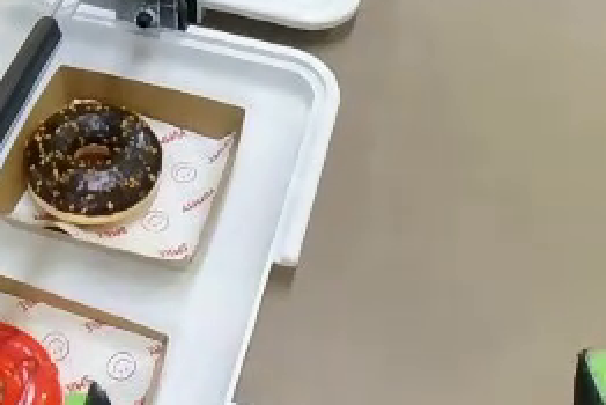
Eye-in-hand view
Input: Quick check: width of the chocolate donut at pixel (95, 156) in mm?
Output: 89 millimetres.
